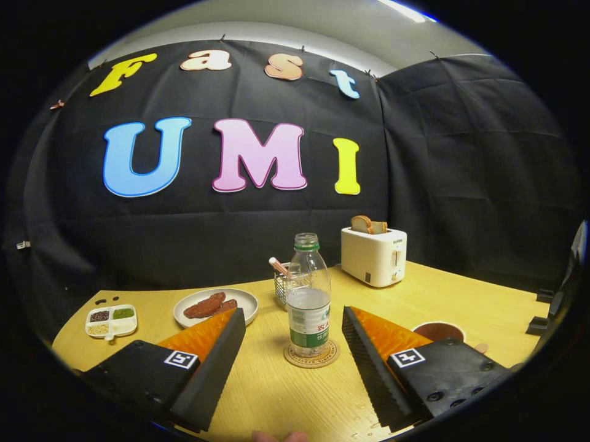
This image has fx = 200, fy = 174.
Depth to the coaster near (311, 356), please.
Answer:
24.3cm.
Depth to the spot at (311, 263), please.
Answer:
23.7cm.
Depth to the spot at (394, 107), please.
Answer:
98.9cm.
